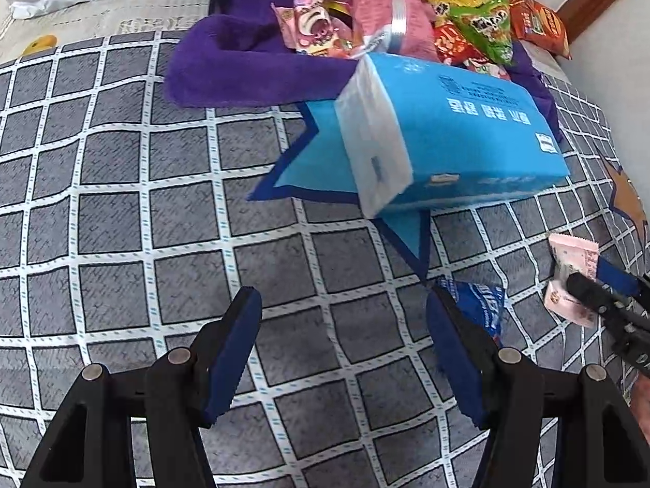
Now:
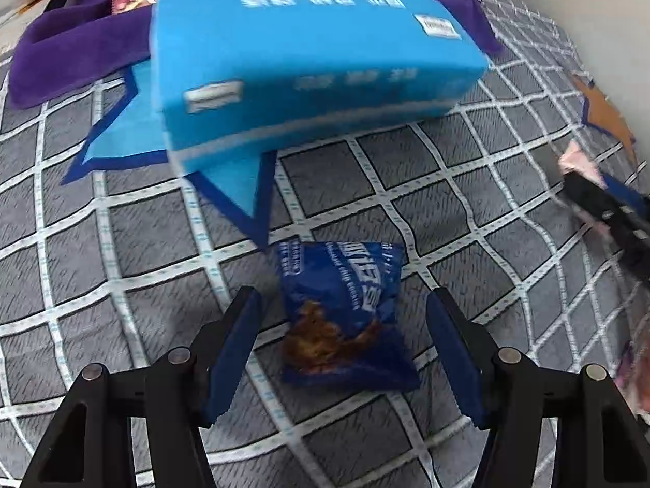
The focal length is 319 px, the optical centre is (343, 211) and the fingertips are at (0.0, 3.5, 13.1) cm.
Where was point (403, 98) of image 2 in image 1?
[515, 189]
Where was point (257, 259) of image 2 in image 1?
[419, 289]
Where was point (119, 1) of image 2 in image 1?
[303, 37]
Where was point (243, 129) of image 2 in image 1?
[429, 198]
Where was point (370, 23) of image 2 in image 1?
[515, 138]
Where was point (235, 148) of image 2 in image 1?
[415, 207]
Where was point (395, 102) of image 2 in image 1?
[509, 191]
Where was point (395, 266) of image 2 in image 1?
[502, 302]
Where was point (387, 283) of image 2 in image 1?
[499, 312]
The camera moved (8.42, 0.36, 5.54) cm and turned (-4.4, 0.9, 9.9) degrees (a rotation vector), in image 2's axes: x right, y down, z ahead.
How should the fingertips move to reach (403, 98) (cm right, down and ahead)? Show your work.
Match in image 1: (515, 189)
Lens distortion: too large to triangulate
Estimated depth ≈ 14.5 cm
Right of the camera ≈ 2.9 cm
Down from the camera ≈ -5.4 cm
From the fingertips = (right, down, depth) - fingertips = (2.9, -5.4, 14.5) - (0.0, 3.5, 13.1) = (2.9, -8.9, 1.4) cm
Is that point where the fingertips would close? no
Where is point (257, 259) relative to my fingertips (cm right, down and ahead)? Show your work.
Match in image 1: (419, 289)
Lens distortion: small
Without the rotation = (419, 289) rotated by (4.4, -0.9, -9.9) degrees = (423, 250)
Shift in x = 423 - 257 = 166 px
Pixels from centre = 423 - 343 = 80 px
Depth = (focal length · move right - pixels from centre · move ahead) / shift = (319 · 8.42 - 80 · 5.54) / 166 = (2685.98 - 443.2) / 166 = 2242.78 / 166 = 13.5 cm
Right of the camera = (x - centre x) · depth / focal length = (257 - 343) · 13.5 / 319 = -3.6 cm
Down from the camera = (y - centre y) · depth / focal length = (259 - 211) · 13.5 / 319 = 2.0 cm
From the fingertips = (right, down, depth) - fingertips = (-3.6, 2.0, 13.5) - (0.0, 3.5, 13.1) = (-3.6, -1.5, 0.4) cm
Is that point where the fingertips would close? maybe
